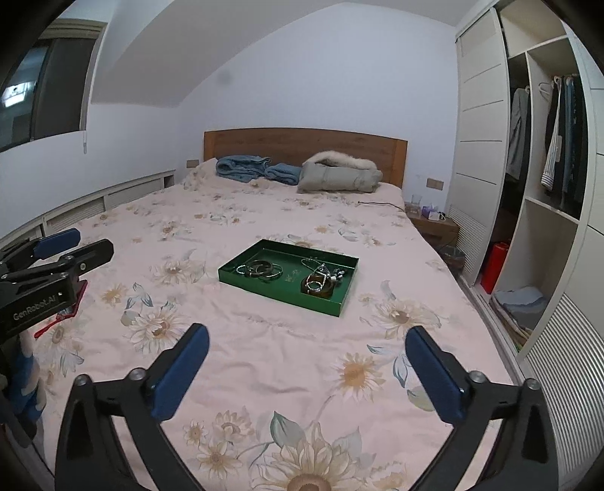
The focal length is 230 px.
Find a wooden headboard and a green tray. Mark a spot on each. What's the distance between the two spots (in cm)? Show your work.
Wooden headboard: at (288, 145), depth ≈ 184.2 cm
Green tray: at (296, 273), depth ≈ 59.9 cm
Offset across the image ≈ 101.5 cm
Depth offset = 184.2 − 59.9 = 124.3 cm
Distance = √(offset across the image² + depth offset²) = √(101.5² + 124.3²) = 160.5 cm
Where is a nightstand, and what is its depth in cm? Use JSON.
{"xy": [439, 234], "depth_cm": 159.0}
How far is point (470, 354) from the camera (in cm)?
34.0
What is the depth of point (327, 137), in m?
1.76
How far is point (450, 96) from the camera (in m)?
1.41
